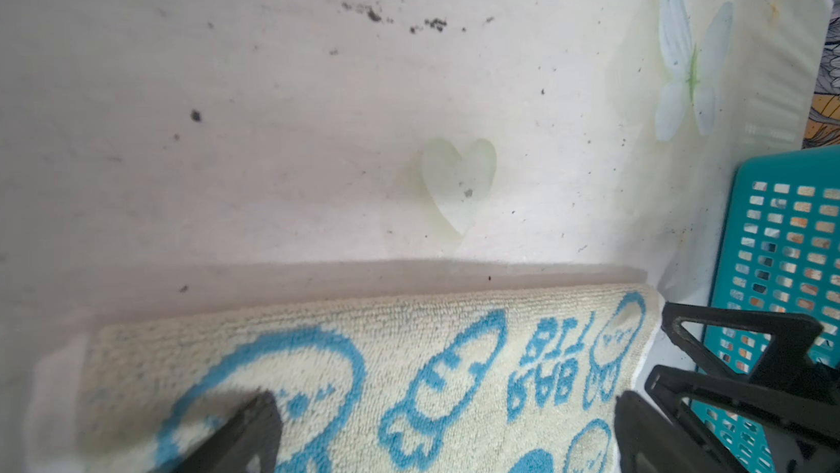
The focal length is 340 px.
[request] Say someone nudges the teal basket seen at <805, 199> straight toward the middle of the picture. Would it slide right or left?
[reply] Left
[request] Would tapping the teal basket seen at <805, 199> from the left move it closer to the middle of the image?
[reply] No
